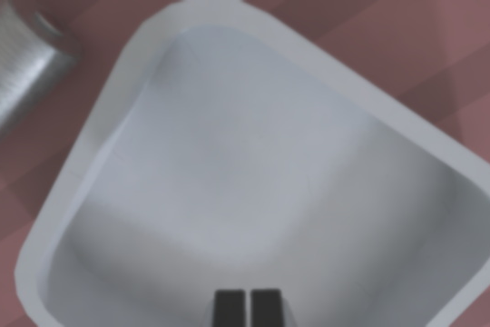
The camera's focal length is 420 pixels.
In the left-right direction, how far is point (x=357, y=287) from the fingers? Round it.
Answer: Something like 4 cm right.
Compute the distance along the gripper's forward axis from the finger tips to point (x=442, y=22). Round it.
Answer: Roughly 4 cm ahead of the tips.
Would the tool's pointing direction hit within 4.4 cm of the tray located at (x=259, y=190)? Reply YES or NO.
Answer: YES.
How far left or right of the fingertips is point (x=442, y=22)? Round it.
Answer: 5 cm right.
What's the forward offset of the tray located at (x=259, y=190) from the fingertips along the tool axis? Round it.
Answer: 3 cm along the approach axis.
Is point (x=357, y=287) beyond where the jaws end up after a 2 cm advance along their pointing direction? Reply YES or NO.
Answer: YES.
